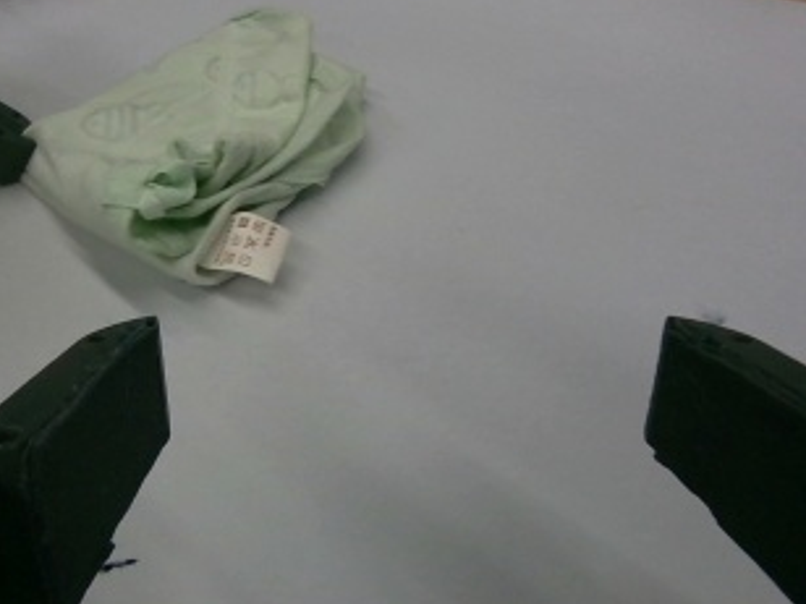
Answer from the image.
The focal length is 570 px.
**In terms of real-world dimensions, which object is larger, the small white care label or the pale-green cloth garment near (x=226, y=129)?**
the pale-green cloth garment

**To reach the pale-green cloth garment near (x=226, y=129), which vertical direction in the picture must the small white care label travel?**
up

